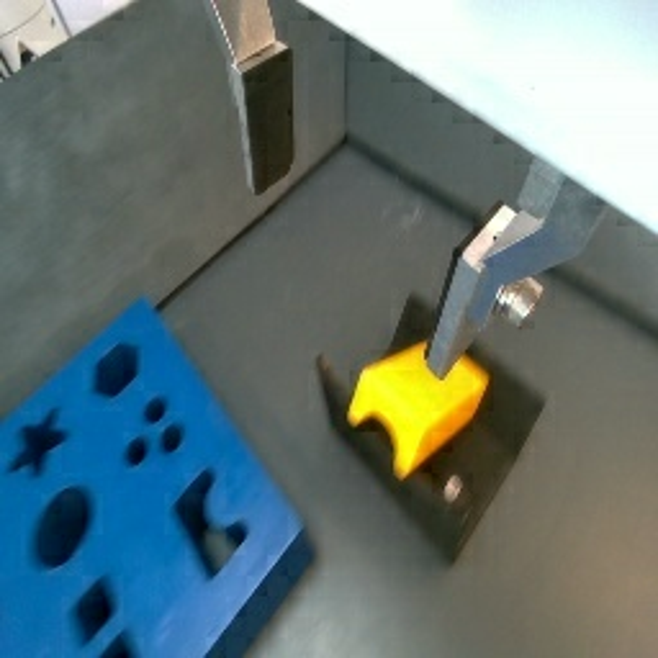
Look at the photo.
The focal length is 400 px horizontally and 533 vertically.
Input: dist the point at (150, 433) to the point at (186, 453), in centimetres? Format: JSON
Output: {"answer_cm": 3.5}
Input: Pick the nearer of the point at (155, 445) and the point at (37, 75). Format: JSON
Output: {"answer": "point at (155, 445)"}
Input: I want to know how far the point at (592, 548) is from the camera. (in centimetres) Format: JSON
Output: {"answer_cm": 26.5}
